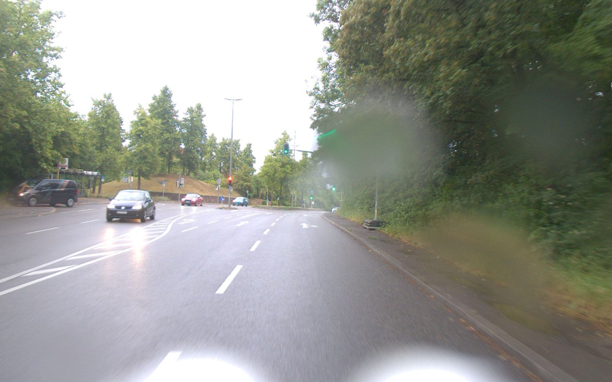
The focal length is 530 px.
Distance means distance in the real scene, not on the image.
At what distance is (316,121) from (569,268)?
125 ft

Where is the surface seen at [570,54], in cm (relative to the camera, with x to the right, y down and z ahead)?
(424, -208, 852)

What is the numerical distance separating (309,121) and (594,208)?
37311mm

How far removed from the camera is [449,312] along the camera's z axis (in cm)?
679

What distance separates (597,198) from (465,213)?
5.61 metres

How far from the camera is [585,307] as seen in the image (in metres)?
6.42

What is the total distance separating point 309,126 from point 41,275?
37596 millimetres

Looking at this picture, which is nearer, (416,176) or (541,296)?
(541,296)

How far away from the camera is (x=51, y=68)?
4170cm

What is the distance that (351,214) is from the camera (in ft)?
115

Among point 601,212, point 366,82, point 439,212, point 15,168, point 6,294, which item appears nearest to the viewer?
point 6,294

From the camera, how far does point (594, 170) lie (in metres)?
10.0

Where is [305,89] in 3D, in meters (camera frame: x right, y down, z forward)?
(-0.01, -4.41, 24.26)

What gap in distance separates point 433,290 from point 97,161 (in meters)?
64.8

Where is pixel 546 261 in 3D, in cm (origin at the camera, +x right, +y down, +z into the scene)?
(401, 112, 888)

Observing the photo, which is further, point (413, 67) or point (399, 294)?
point (413, 67)

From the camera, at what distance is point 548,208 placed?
1049 cm

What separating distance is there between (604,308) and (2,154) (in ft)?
132

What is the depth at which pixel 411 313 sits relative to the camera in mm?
6780

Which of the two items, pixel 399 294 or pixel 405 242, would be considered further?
pixel 405 242

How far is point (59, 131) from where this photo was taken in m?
41.8

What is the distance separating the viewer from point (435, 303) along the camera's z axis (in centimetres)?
756

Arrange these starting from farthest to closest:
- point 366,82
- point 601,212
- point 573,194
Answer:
point 366,82 → point 573,194 → point 601,212
